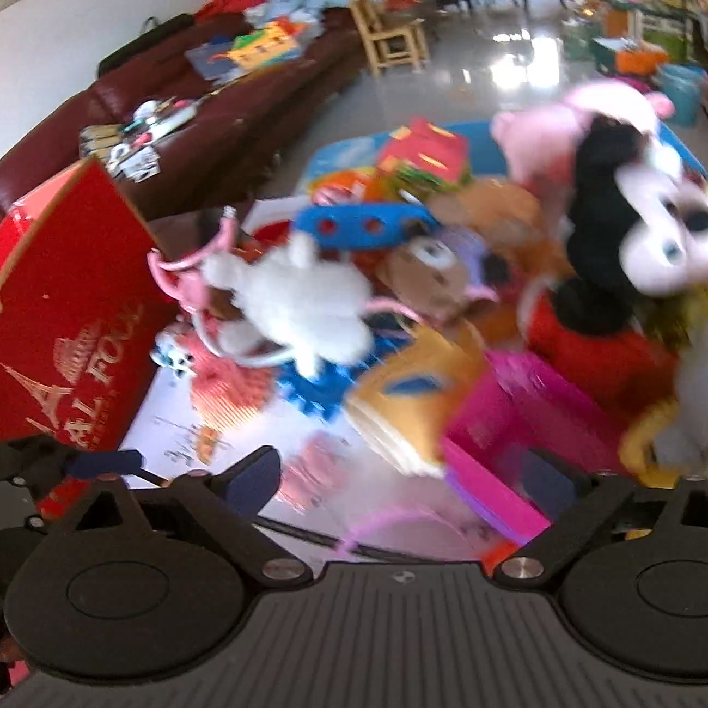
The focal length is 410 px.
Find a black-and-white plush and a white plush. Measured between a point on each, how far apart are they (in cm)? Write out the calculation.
Black-and-white plush: pixel (648, 235), depth ~ 19.1 cm
White plush: pixel (306, 303), depth ~ 29.7 cm
Gap across the image ~ 21.0 cm
Depth gap = 29.7 - 19.1 = 10.6 cm
Straight-line distance = sqrt(gap across the image**2 + depth gap**2) = sqrt(21.0**2 + 10.6**2) = 23.5 cm
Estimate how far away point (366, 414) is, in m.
0.26
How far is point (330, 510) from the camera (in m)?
0.28
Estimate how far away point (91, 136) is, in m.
1.15
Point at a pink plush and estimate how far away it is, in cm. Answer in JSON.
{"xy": [539, 139], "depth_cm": 33.4}
